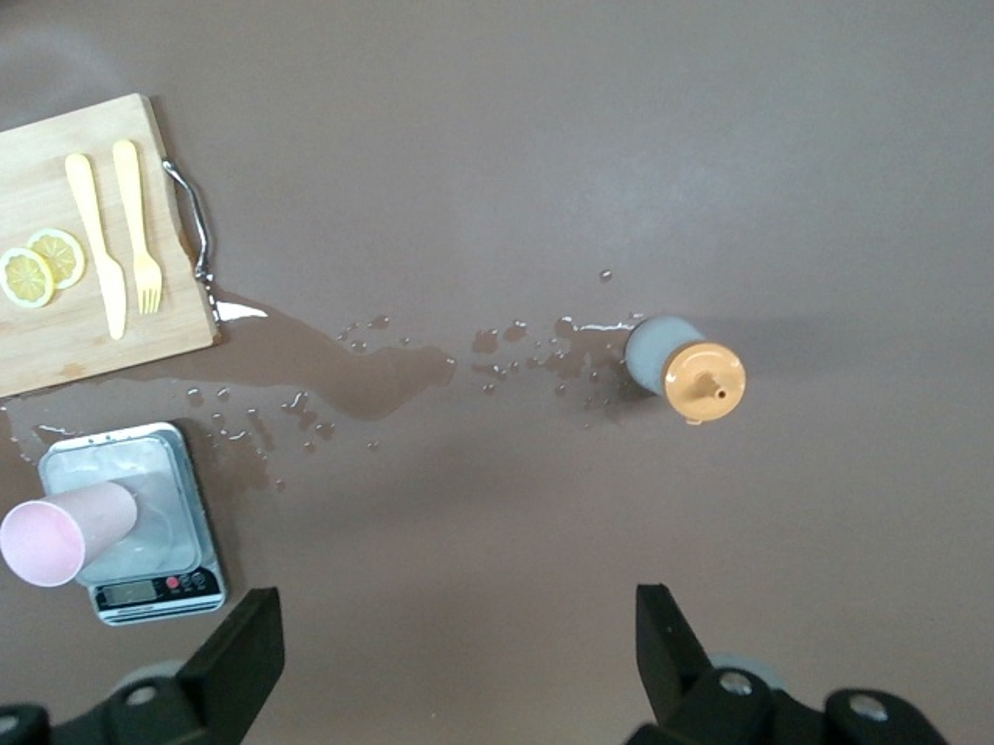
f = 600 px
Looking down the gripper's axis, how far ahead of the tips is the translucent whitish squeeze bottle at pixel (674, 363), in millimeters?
Around 244 millimeters.
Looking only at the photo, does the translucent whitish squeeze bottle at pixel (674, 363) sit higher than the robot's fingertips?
Yes.
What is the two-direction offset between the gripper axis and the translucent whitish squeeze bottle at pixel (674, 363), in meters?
0.130 meters to the right, 0.039 meters up.
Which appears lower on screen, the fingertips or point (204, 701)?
Point (204, 701).
